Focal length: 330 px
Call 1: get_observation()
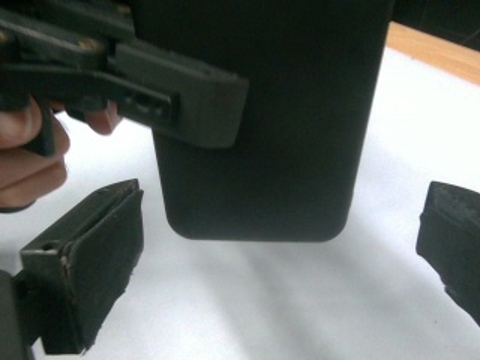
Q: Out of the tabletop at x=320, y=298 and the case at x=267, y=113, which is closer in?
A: That would be the case.
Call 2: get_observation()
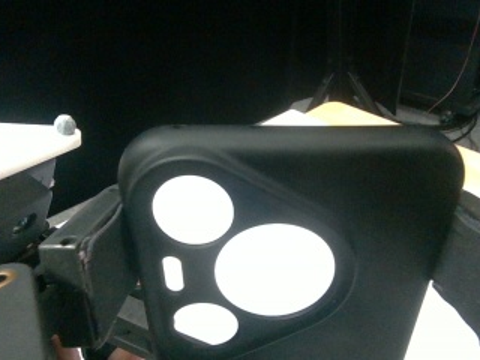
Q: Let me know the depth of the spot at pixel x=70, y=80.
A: Maybe 94.1 centimeters.
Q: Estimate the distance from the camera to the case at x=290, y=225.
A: It's 7.4 centimeters away.
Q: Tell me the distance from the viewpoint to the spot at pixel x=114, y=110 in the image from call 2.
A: 106.3 centimeters or so.
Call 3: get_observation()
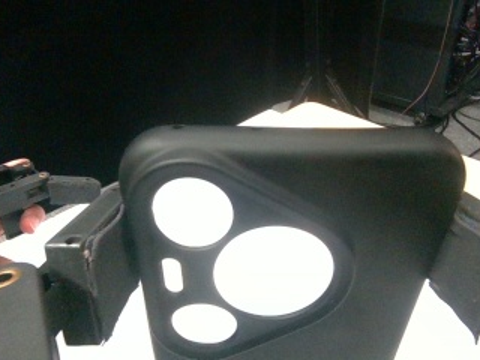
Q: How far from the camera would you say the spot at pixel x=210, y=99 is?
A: About 134.6 centimeters from the camera.
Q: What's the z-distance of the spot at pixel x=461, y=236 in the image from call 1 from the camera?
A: Close to 7.0 centimeters.
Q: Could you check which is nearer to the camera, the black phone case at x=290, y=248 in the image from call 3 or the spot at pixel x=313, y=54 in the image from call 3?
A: The black phone case at x=290, y=248 in the image from call 3 is closer.
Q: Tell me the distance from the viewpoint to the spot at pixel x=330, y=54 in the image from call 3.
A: 144.5 centimeters, roughly.
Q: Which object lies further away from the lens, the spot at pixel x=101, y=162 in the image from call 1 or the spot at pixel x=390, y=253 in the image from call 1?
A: Looks like the spot at pixel x=101, y=162 in the image from call 1.
